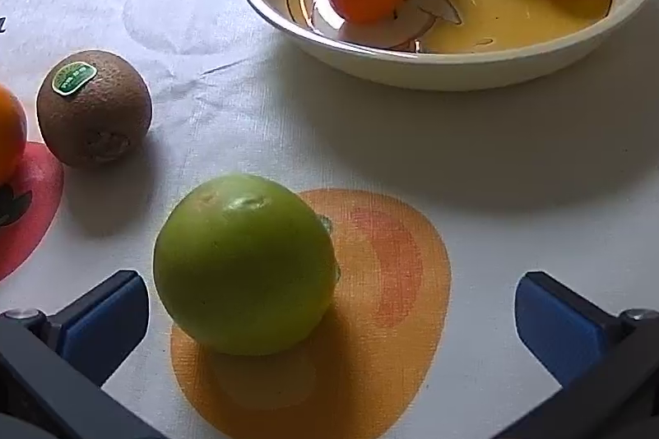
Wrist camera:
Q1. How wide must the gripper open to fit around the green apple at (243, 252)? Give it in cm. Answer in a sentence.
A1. The green apple at (243, 252) is roughly 5.2cm across.

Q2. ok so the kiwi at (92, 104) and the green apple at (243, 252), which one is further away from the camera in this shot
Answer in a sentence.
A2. Between the kiwi at (92, 104) and the green apple at (243, 252), the more distant from the lens is the kiwi.

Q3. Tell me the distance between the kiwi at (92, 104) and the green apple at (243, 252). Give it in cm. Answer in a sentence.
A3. The distance from the kiwi at (92, 104) to the green apple at (243, 252) is 10.9cm.

